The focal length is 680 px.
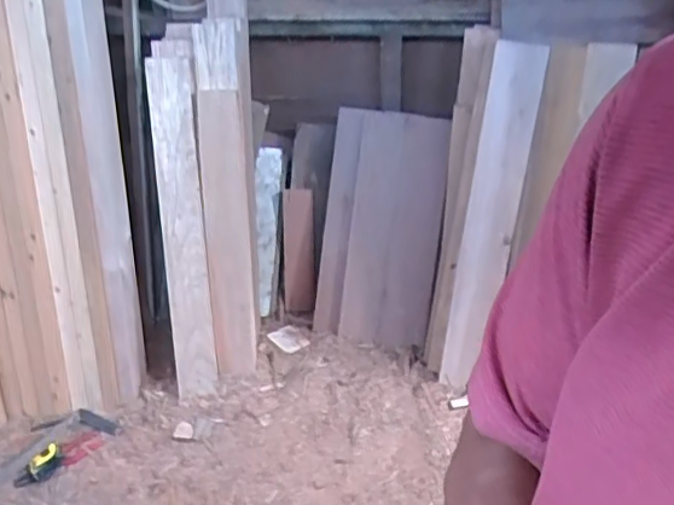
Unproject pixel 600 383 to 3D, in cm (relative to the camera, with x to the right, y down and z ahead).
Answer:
(11.0, 5.4, 28.2)

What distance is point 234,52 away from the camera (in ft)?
5.560

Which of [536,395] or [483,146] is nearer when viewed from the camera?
[536,395]

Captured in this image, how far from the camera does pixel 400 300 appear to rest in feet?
6.029

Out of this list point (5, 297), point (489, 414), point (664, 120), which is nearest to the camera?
point (664, 120)

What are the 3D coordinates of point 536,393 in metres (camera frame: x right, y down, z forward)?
(0.106, 0.075, 0.361)

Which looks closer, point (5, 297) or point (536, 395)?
point (536, 395)

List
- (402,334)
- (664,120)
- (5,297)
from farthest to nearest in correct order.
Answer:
(402,334) → (5,297) → (664,120)

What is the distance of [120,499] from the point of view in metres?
1.416

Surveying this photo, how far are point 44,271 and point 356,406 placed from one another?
2.465 feet

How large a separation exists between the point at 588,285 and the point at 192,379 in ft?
4.583

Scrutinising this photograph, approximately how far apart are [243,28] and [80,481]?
1203mm

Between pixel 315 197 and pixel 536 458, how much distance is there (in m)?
1.414

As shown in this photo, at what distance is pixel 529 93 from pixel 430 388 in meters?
0.701

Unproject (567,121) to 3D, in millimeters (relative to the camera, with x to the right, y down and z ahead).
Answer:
(497, -283, 1468)

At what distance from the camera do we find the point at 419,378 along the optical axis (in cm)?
164.1

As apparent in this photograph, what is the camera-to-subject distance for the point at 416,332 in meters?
1.840

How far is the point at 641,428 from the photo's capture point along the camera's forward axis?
262 mm

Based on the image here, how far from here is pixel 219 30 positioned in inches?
65.74

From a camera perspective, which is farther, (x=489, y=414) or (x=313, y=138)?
(x=313, y=138)

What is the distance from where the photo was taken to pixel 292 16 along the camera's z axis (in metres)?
1.816

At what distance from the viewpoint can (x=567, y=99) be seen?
145.6cm

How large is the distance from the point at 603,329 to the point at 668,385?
3.3 centimetres
